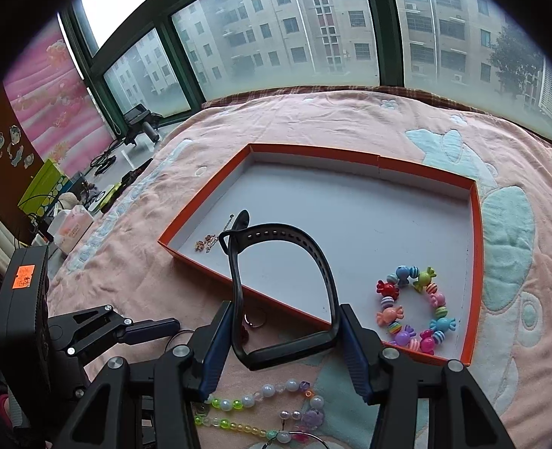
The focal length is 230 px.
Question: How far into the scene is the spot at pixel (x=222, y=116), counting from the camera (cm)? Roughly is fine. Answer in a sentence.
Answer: The estimated depth of the spot at pixel (x=222, y=116) from the camera is 54 cm.

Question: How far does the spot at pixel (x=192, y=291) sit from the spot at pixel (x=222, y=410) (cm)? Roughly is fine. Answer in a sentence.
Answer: The segment joining the spot at pixel (x=222, y=410) and the spot at pixel (x=192, y=291) has a length of 12 cm.

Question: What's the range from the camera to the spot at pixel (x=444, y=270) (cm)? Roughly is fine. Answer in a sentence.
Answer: The range from the camera to the spot at pixel (x=444, y=270) is 16 cm.

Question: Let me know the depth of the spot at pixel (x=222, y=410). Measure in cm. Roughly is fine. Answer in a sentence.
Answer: The camera sees the spot at pixel (x=222, y=410) at a depth of 13 cm.

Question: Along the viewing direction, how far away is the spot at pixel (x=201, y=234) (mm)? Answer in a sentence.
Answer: Measured from the camera, the spot at pixel (x=201, y=234) is 264 mm away.

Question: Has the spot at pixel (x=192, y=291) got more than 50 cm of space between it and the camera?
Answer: no

